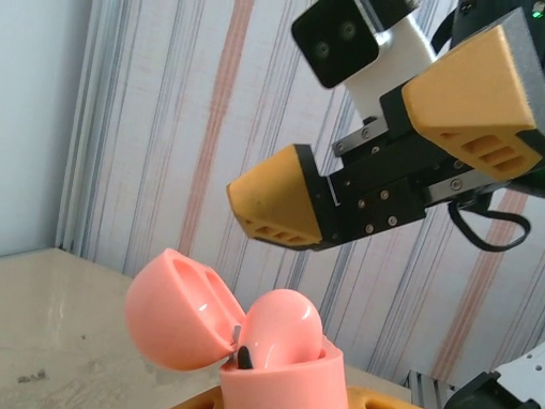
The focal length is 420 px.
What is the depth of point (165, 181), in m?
0.80
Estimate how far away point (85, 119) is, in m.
0.80
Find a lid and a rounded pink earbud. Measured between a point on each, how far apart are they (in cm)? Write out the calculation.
Lid: pixel (183, 315), depth ≈ 7.2 cm
Rounded pink earbud: pixel (282, 332), depth ≈ 7.0 cm
Difference in the image plane ≈ 1.7 cm
Depth difference = 7.2 - 7.0 = 0.2 cm
Distance = √(difference in the image plane² + depth difference²) = √(1.7² + 0.2²) = 1.7 cm
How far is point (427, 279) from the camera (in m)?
0.71
